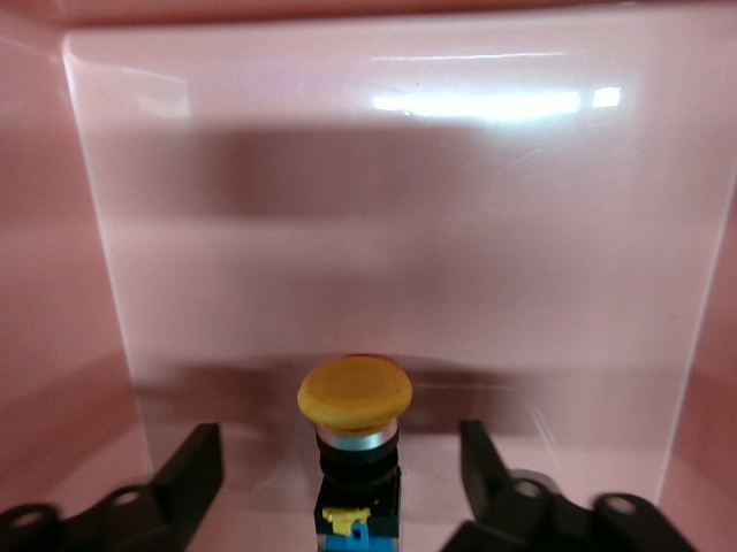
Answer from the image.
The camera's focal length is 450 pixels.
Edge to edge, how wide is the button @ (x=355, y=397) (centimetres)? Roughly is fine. 4
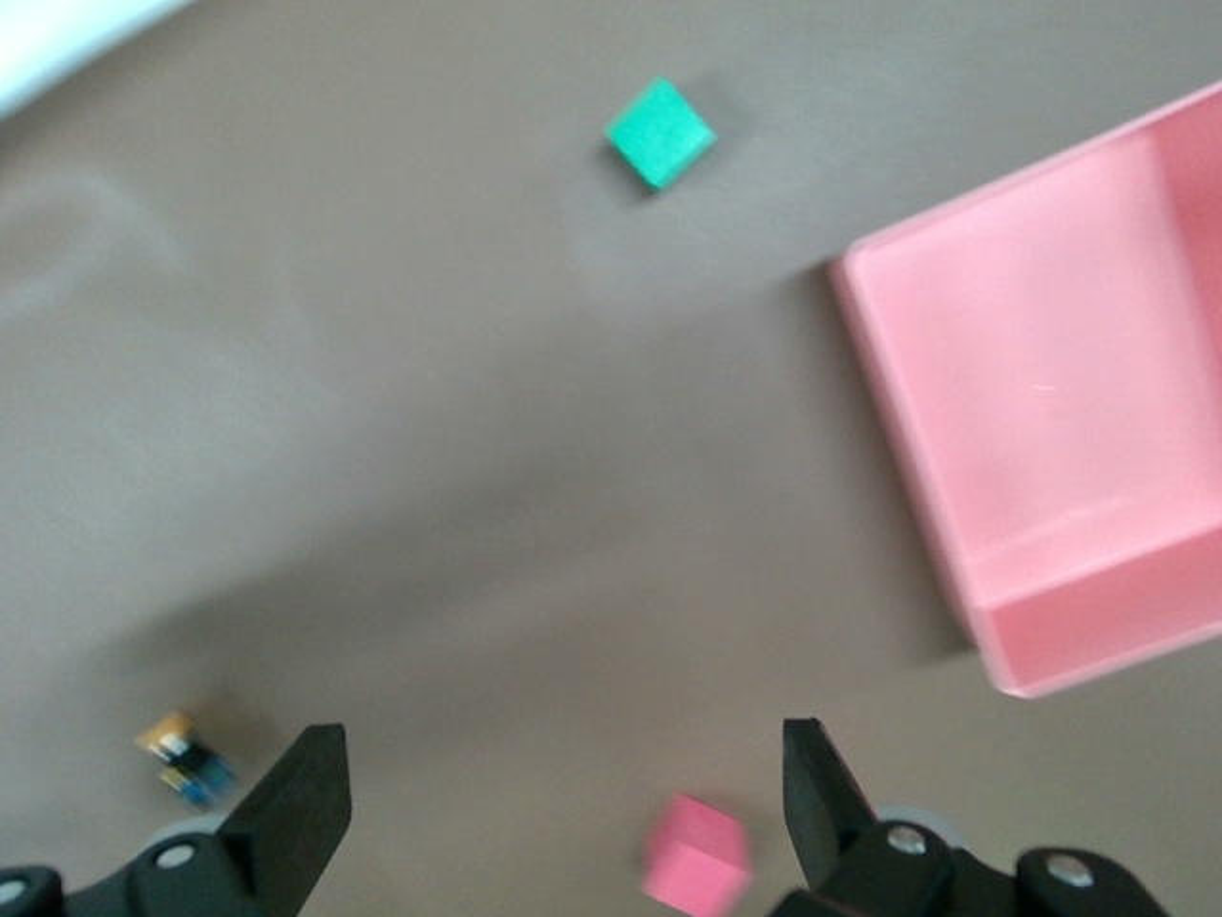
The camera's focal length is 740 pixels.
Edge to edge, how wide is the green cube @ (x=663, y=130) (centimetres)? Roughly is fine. 5
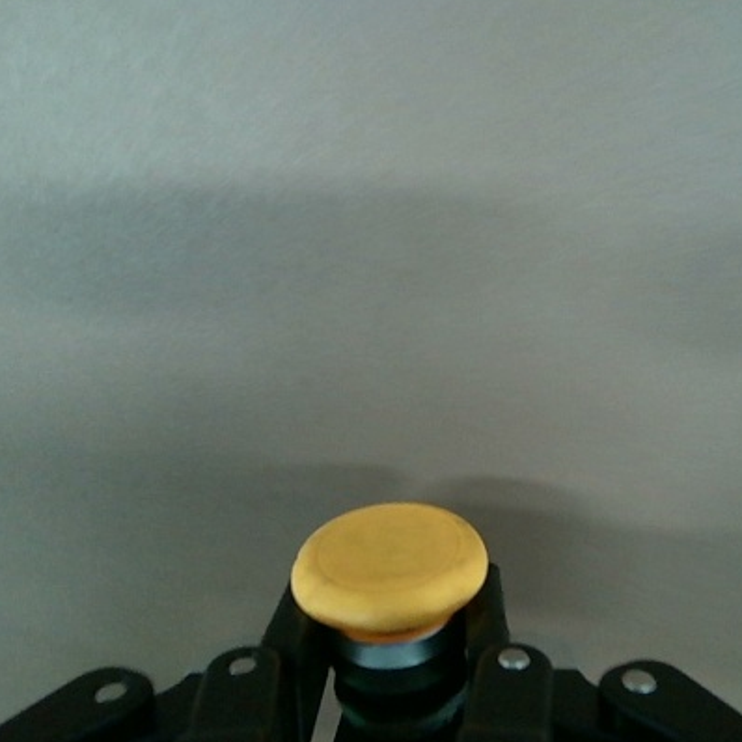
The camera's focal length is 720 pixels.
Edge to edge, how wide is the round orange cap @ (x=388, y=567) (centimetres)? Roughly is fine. 4
